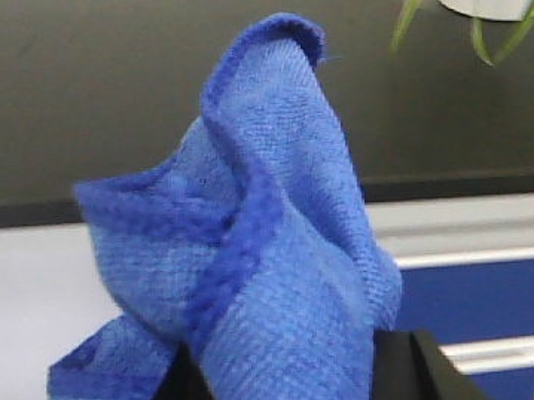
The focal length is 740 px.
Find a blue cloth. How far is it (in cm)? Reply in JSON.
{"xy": [237, 250], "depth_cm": 9.9}
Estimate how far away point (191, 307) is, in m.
0.098
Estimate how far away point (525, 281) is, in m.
0.731
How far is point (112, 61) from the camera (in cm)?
76.5
